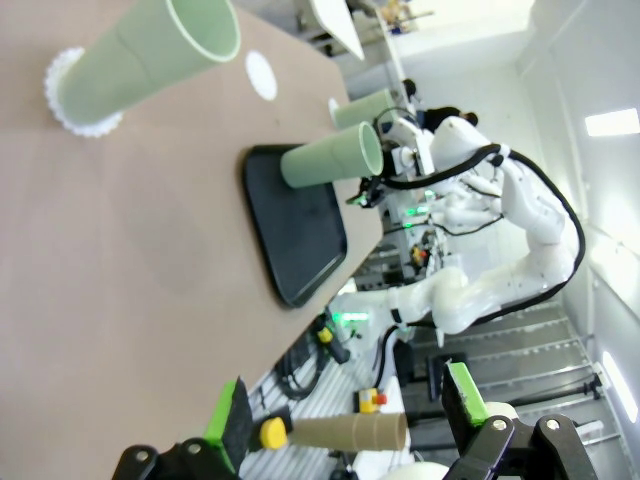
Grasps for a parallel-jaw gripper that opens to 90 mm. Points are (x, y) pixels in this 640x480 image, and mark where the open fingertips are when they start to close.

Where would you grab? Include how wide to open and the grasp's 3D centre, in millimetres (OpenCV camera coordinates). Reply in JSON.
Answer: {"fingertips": [[294, 289], [296, 315]], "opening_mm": 42, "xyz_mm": [-39, 91, 578]}

